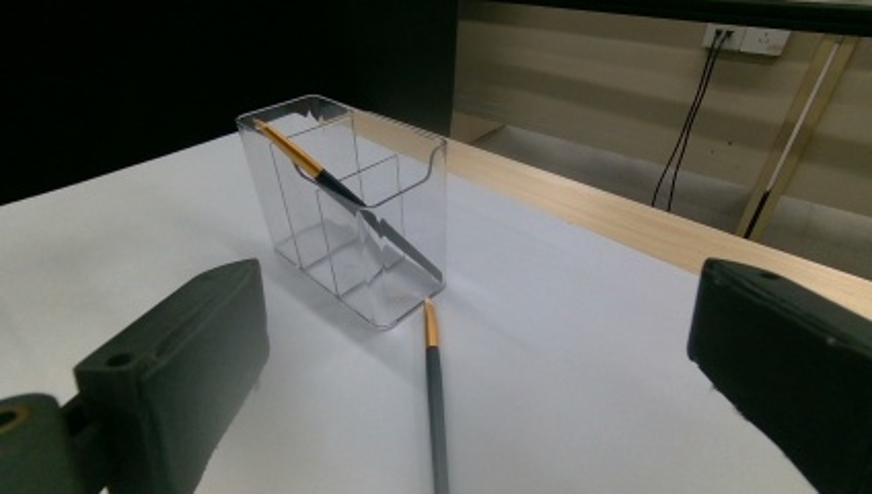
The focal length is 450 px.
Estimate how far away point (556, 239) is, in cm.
33.1
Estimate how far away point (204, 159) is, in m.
0.46
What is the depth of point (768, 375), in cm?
7.4
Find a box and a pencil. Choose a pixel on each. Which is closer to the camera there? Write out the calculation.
Box: at (367, 250), depth ≈ 22.9 cm
Pencil: at (430, 326), depth ≈ 25.7 cm
Compare the depths: 22.9 < 25.7
Closer: box
